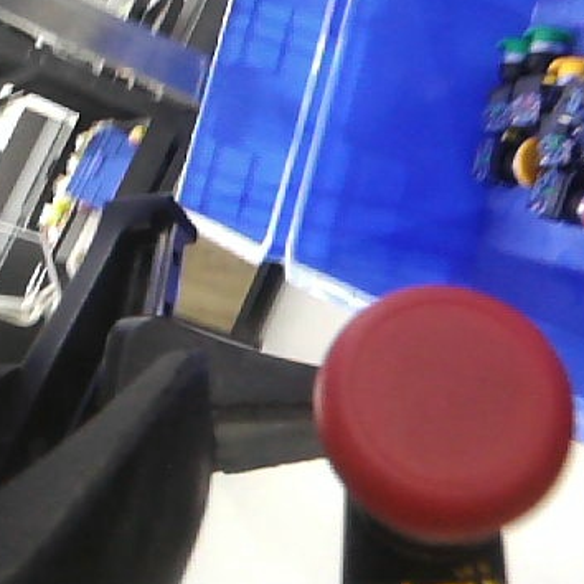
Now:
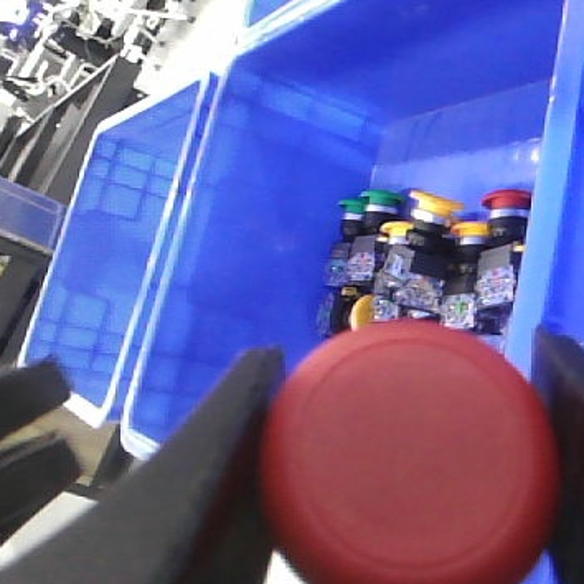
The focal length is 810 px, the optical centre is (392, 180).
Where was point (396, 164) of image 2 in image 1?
[562, 0]
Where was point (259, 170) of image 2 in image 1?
[415, 7]
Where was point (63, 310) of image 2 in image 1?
[212, 161]
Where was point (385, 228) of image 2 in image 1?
[553, 66]
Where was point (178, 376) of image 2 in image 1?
[338, 215]
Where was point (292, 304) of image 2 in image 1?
[448, 150]
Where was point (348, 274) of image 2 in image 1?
[510, 118]
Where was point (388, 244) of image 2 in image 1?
[556, 86]
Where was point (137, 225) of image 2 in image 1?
[279, 79]
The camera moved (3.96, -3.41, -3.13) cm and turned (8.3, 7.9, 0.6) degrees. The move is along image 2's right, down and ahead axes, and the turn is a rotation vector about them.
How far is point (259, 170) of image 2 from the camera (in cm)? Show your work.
Same point in image 1: (415, 7)
Lens distortion: small
With the camera's turn undone = (415, 7) rotated by (-8.3, -7.9, -0.6) degrees = (302, 127)
Shift in x = 302 − 259 = 43 px
Pixels from centre = 302 − 392 = -90 px
Depth = (focal length × move right − pixels from centre × move ahead) ÷ shift = (810 × 3.96 − (-90) × (-3.13)) ÷ 43 = (3207.6 − 281.7) ÷ 43 = 2925.9 ÷ 43 = 68.0 cm
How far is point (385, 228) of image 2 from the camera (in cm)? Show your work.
Same point in image 1: (553, 66)
Lens distortion: small
With the camera's turn undone = (553, 66) rotated by (-8.3, -7.9, -0.6) degrees = (438, 184)
Shift in x = 438 − 385 = 53 px
Pixels from centre = 438 − 392 = 46 px
Depth = (focal length × move right − pixels from centre × move ahead) ÷ shift = (810 × 3.96 − 46 × (-3.13)) ÷ 53 = (3207.6 − (-143.98)) ÷ 53 = 3351.58 ÷ 53 = 63.2 cm
